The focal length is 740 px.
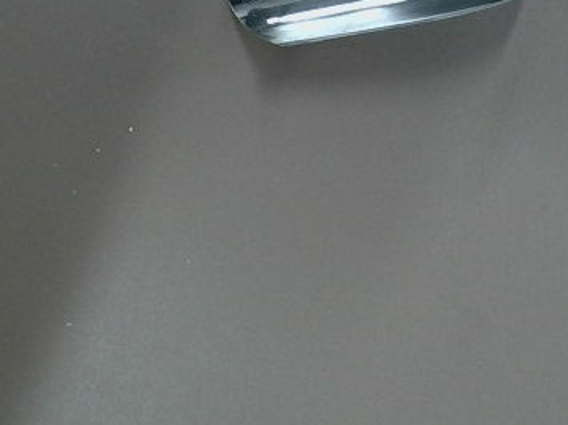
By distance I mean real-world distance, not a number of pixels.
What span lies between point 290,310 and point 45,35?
15.5 cm

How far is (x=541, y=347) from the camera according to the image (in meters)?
0.330

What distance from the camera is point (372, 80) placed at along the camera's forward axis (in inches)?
12.25

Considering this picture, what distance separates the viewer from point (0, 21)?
29.8 centimetres

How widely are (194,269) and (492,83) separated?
0.491 ft

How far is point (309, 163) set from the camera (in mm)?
314

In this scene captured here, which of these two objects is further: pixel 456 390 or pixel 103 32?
pixel 456 390

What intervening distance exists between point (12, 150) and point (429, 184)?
17.7cm

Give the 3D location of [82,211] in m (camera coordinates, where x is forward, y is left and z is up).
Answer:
(0.310, 0.085, 0.000)

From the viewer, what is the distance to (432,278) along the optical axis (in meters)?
0.323

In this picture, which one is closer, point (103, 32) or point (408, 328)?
point (103, 32)

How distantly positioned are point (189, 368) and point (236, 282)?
0.042m

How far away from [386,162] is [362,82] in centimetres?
3.6

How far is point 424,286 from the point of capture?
32.3 cm

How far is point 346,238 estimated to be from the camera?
31.9 cm

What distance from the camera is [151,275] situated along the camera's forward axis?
1.034 ft

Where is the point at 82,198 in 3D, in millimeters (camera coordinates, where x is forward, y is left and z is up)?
(310, 85, 6)

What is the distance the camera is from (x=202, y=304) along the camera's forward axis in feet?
1.044

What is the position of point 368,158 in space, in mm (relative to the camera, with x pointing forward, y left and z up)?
(315, -36, 23)

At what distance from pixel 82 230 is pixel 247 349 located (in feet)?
0.282
